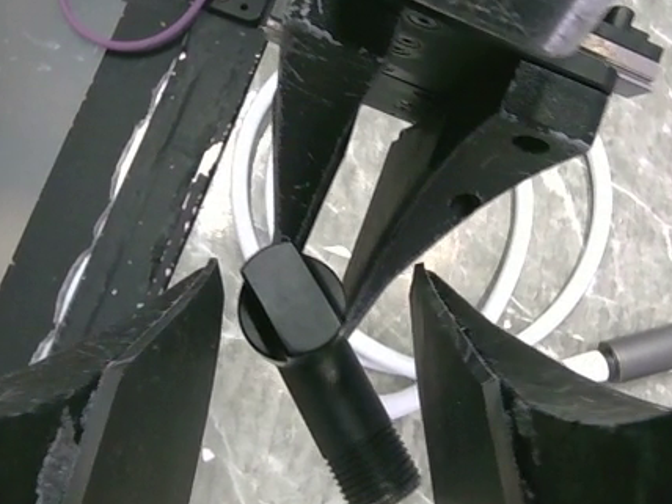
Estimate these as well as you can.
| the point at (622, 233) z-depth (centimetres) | 49.7 |
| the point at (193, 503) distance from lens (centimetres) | 45.4 |
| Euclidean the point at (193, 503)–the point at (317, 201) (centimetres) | 35.8 |
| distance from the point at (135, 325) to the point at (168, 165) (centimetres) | 39.6 |
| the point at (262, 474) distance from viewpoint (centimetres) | 45.9 |
